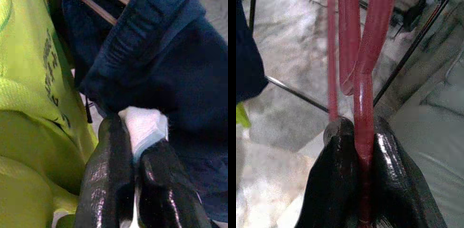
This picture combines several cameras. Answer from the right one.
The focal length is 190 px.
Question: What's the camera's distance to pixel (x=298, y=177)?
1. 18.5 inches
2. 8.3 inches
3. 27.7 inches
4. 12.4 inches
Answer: 3

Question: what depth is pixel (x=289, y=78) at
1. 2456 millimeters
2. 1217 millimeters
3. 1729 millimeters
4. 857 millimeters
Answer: 4

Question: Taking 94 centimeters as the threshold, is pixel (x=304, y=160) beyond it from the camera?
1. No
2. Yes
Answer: 1

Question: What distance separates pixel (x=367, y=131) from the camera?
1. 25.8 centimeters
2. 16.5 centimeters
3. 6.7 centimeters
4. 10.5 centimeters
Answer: 3

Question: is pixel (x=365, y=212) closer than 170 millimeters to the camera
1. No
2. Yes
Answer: 2

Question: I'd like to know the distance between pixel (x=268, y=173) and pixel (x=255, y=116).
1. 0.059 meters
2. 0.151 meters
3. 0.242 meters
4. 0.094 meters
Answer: 3

